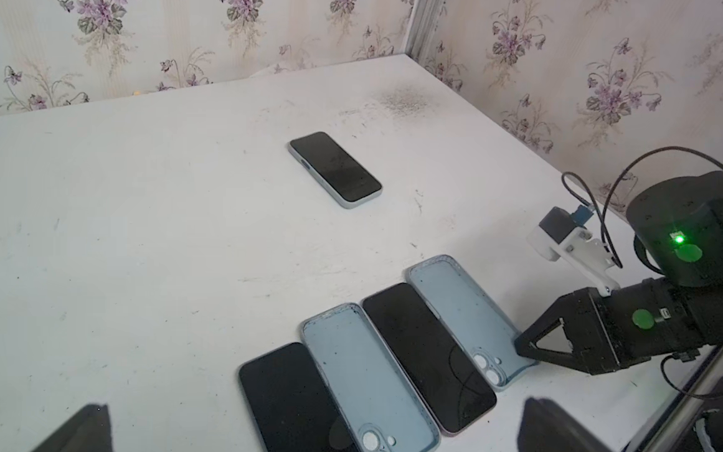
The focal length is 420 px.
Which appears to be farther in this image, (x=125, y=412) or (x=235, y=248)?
(x=235, y=248)

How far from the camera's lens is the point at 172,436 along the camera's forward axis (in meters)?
0.35

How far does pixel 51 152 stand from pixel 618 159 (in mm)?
886

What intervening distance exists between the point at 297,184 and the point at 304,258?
0.405 feet

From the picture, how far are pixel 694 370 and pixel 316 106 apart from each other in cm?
60.5

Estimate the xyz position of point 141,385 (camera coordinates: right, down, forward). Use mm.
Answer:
(-197, 131, 366)

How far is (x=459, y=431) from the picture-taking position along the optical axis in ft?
1.37

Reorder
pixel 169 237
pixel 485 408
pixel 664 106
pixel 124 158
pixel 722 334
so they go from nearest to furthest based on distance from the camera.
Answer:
pixel 722 334 → pixel 485 408 → pixel 169 237 → pixel 124 158 → pixel 664 106

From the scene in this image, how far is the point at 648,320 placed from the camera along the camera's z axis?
38.8 cm

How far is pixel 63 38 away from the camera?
1.809 ft

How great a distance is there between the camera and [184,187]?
52.6 centimetres

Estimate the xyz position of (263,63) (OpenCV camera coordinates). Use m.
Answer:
(-0.195, -0.298, 0.782)

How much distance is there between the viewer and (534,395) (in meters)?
0.46

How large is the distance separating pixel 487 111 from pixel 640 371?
56.2cm

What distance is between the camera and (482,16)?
867 millimetres

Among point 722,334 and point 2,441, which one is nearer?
point 2,441

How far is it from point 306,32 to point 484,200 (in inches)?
18.23

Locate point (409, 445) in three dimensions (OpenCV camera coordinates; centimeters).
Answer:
(3.9, 18.0, 39.7)

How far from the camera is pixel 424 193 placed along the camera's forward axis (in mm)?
632

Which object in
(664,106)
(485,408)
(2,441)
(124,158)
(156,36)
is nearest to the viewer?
(2,441)

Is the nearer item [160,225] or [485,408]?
[485,408]

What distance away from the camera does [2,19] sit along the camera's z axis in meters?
0.50

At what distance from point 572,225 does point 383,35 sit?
2.160ft
